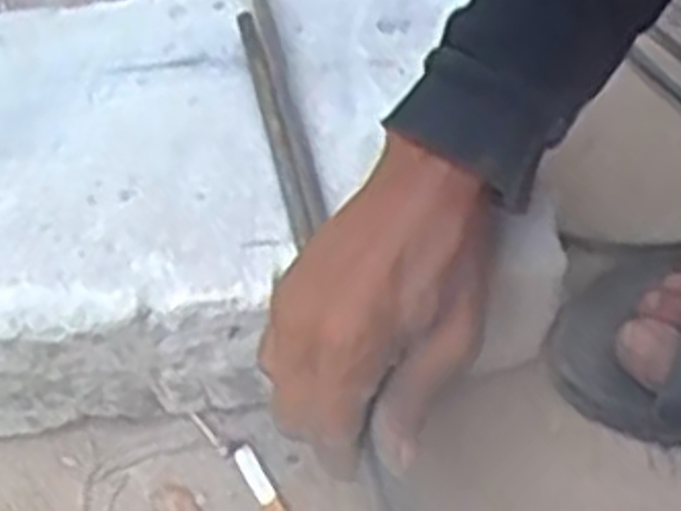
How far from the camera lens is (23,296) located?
543 millimetres

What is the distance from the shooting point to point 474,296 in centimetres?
49.8

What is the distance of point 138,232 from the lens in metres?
0.561

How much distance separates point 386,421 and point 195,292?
110 mm

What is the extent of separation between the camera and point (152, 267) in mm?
552

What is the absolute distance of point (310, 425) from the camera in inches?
19.40

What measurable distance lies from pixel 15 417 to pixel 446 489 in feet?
0.686

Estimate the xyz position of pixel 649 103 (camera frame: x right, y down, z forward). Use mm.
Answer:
(174, -86, 730)

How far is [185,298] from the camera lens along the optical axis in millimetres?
548

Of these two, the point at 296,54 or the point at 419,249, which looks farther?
the point at 296,54

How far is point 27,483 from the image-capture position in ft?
1.982

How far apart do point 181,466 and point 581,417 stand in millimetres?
199

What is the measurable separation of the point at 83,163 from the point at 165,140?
4.0 centimetres

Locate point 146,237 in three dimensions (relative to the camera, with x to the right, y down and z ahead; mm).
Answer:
(-87, -8, 560)

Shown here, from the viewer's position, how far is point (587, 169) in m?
0.716

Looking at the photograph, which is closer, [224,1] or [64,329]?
[64,329]

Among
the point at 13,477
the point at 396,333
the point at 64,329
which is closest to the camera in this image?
the point at 396,333

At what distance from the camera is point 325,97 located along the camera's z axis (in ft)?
2.006

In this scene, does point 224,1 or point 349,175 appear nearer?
point 349,175

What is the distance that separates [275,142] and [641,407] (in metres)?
0.219

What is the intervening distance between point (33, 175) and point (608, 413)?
29.8 cm

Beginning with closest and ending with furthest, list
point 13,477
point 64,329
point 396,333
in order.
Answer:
point 396,333 → point 64,329 → point 13,477

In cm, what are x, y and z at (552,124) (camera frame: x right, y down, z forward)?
(8.3, -5.2, 50.5)
